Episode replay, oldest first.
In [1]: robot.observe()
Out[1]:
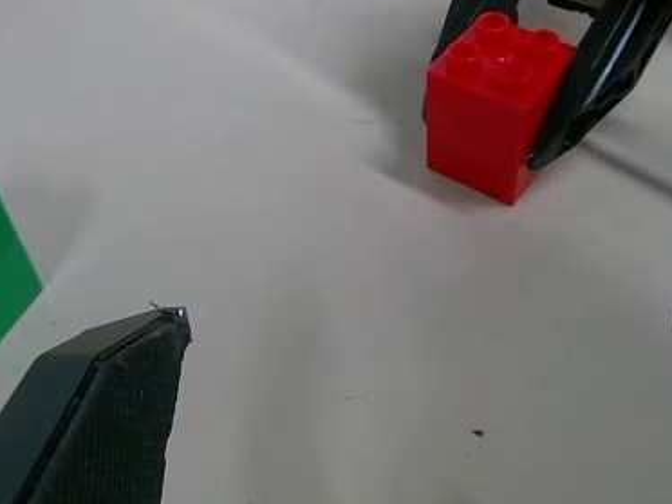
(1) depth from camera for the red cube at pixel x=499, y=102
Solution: 7.5 inches.
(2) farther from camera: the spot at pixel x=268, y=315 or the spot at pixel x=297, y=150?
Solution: Looks like the spot at pixel x=297, y=150.
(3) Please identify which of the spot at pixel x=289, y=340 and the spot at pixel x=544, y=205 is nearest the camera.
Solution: Going with the spot at pixel x=289, y=340.
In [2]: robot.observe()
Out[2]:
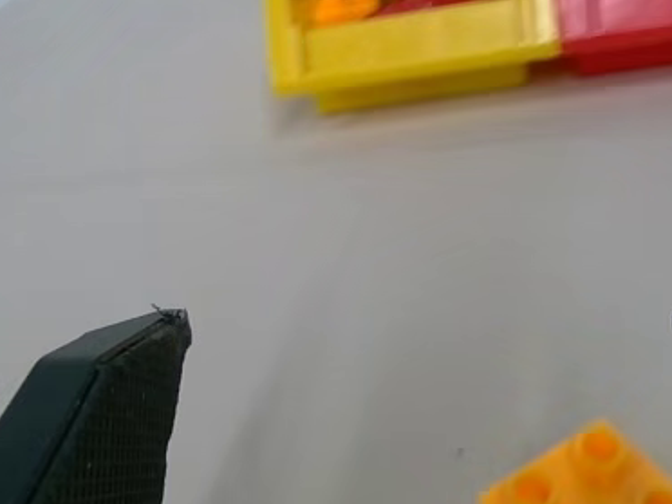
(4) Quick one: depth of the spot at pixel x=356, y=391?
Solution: 8.1 inches from the camera.
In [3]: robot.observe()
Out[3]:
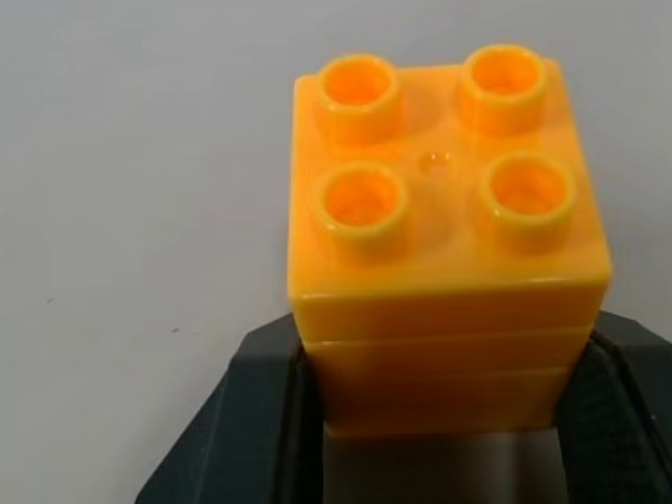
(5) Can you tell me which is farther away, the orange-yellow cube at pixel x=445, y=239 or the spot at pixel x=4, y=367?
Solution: My answer is the spot at pixel x=4, y=367.
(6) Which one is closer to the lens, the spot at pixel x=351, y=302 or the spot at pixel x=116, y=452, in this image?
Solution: The spot at pixel x=351, y=302 is closer to the camera.
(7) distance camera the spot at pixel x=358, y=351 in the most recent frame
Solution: Its depth is about 3.1 inches.
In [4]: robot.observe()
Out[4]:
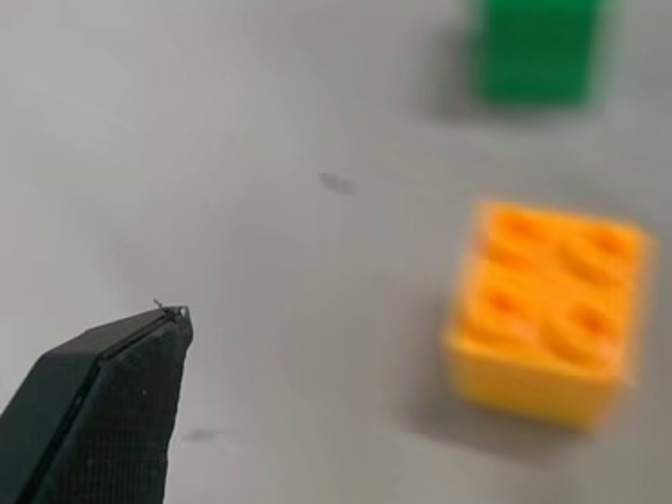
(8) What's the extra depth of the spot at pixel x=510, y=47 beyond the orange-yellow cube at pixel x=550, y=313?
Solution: Depth difference is 1.7 inches.
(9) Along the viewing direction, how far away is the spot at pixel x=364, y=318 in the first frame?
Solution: Approximately 7.4 inches.
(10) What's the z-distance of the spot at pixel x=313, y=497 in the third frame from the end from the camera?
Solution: Depth: 7.0 inches.
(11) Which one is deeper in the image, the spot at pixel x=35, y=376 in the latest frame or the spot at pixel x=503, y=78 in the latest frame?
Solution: My answer is the spot at pixel x=503, y=78 in the latest frame.
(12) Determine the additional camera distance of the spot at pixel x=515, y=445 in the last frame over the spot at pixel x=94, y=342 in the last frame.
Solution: by 2.6 inches
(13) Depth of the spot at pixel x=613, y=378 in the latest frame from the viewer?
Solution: 4.8 inches from the camera.
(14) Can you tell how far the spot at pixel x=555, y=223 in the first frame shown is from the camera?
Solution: 8.4 inches.
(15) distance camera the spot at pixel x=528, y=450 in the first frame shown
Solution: It's roughly 6.1 inches from the lens.
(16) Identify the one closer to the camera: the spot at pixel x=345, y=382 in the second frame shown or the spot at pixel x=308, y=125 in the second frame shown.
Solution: Looks like the spot at pixel x=345, y=382 in the second frame shown.
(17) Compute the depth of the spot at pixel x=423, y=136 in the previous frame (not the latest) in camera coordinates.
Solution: Its depth is about 3.2 inches.
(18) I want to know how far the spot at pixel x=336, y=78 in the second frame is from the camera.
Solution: The camera is 12.5 inches from the spot at pixel x=336, y=78 in the second frame.
